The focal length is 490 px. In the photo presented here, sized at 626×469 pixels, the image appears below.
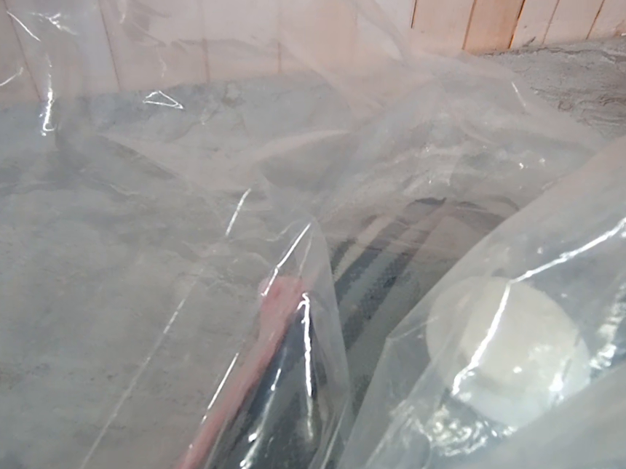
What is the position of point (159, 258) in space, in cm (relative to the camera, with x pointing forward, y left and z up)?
(31.3, 9.4, -1.5)

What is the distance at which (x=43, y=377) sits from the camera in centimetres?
26.1

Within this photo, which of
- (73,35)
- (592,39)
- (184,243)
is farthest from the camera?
(592,39)

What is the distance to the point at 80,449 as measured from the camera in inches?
9.37

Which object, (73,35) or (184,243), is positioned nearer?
(184,243)

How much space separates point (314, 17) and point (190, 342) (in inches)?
12.12

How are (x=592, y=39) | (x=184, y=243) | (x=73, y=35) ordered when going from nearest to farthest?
(x=184, y=243) < (x=73, y=35) < (x=592, y=39)

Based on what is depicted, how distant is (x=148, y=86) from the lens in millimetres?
445

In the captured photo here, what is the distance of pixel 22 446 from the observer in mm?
239

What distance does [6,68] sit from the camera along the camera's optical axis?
0.40 metres

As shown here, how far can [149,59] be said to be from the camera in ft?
1.42

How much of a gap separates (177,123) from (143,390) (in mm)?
210

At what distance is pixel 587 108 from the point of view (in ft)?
1.47

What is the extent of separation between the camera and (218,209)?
342mm

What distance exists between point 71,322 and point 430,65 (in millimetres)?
380

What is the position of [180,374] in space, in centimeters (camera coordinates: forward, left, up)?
(26.4, 7.0, -7.1)

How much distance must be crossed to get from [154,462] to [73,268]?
0.421ft

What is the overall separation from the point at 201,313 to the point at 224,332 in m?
0.02

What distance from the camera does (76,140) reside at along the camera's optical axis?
1.247 ft

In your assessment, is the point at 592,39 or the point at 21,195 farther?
the point at 592,39

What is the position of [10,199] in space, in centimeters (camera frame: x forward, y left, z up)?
(34.1, 19.6, 2.0)

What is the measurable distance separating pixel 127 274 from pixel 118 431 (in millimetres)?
92
